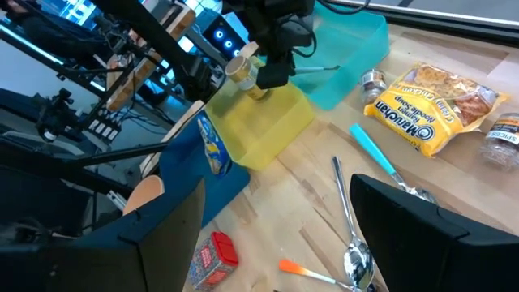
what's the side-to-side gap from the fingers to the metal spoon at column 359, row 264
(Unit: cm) right 11.9
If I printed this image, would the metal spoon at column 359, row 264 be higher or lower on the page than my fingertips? Lower
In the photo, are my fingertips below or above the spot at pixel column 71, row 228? Above
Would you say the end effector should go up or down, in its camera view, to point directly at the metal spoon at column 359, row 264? down
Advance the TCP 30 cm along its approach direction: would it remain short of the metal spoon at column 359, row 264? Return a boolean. False
